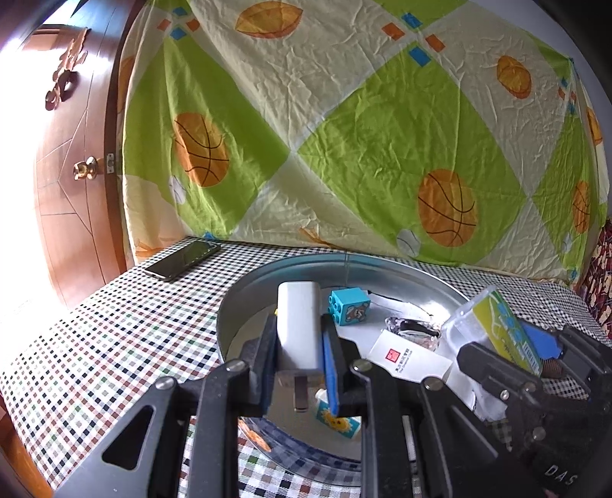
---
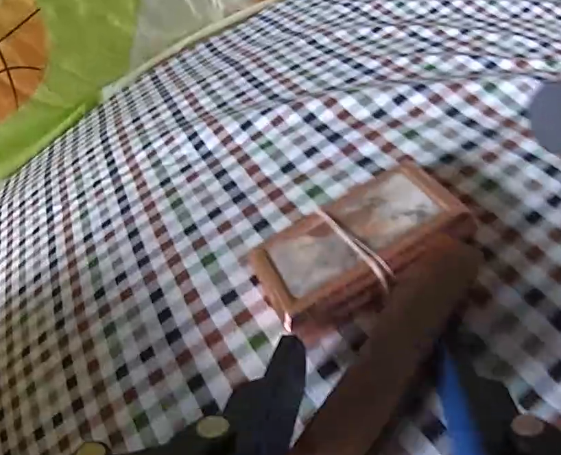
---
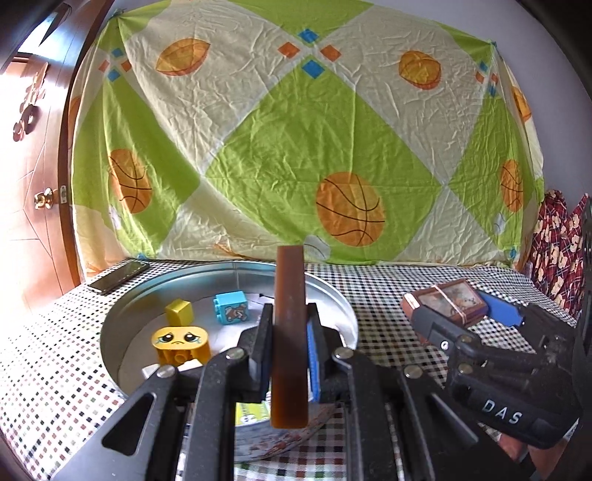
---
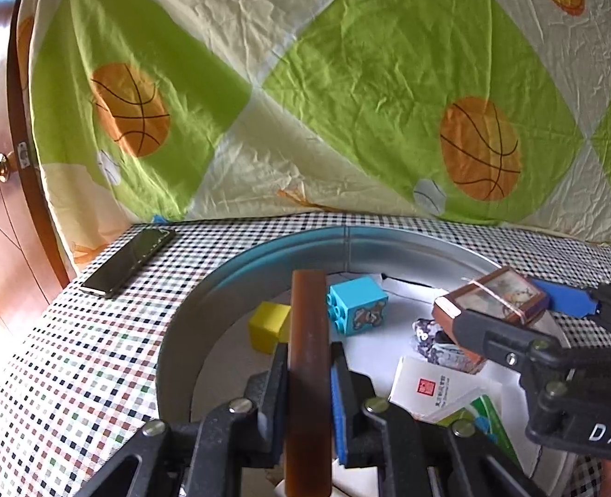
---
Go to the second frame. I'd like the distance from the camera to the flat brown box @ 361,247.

Roughly 5.3 inches from the viewpoint.

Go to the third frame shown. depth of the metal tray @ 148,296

Maybe 10.2 inches.

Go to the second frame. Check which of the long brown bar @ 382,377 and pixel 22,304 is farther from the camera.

Pixel 22,304, by depth.

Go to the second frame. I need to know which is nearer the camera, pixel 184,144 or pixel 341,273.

pixel 341,273

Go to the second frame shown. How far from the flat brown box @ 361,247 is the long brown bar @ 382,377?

Around 1.8 inches, point to point.

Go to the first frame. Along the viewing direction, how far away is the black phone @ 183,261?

15.4 inches from the camera.

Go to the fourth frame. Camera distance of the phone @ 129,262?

Estimated at 12.9 inches.

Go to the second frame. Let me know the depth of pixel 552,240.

The camera is 5.1 inches from pixel 552,240.

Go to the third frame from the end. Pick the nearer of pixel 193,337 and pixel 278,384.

Pixel 278,384 is closer to the camera.

